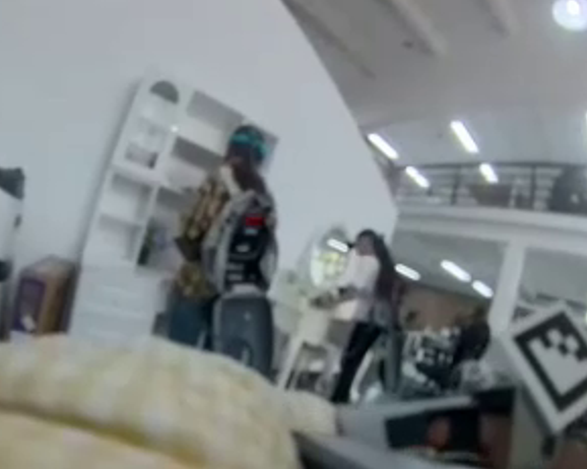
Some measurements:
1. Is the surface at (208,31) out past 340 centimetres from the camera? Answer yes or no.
no
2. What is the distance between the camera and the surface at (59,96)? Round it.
140 centimetres from the camera.
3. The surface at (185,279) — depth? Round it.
It's 132 centimetres away.
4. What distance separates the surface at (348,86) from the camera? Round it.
The camera is 690 centimetres from the surface at (348,86).
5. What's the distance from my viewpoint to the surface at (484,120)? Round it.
Roughly 560 centimetres.
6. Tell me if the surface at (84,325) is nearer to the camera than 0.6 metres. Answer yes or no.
no
